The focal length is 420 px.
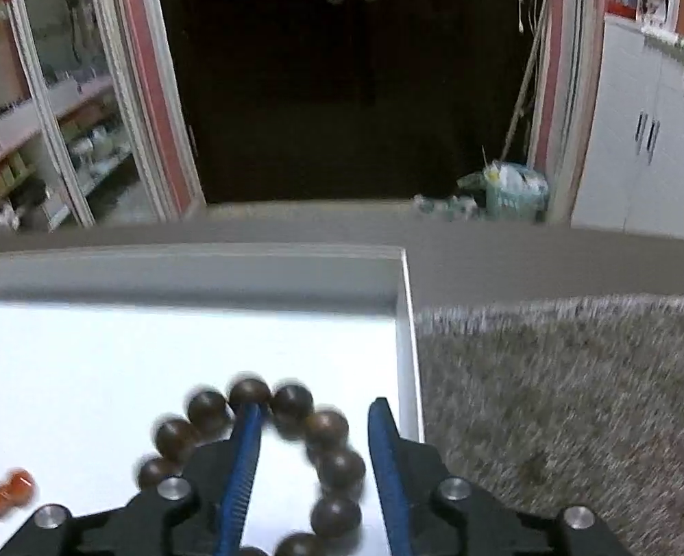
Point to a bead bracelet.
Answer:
(311, 480)

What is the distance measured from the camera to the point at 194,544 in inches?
2.41

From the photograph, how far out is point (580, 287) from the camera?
247mm

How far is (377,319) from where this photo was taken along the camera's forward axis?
0.741ft

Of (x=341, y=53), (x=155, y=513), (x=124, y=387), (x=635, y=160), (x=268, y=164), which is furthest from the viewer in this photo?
(x=268, y=164)

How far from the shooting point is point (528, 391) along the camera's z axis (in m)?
0.19

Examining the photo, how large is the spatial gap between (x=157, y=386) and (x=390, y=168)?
1677 millimetres

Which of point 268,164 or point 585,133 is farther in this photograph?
point 268,164

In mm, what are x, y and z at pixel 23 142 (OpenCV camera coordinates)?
(-1202, -543, 1215)

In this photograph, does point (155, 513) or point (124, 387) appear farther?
point (124, 387)

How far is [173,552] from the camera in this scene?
0.191 ft

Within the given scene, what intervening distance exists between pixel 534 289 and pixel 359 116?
1.52 meters

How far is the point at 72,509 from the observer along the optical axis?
13.8 centimetres

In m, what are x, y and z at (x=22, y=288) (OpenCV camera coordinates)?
(-0.232, 0.005, 0.244)

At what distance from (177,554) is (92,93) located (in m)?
2.09

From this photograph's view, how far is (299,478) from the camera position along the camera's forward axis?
0.16 metres

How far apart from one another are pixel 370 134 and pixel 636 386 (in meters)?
1.62

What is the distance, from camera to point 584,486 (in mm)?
147
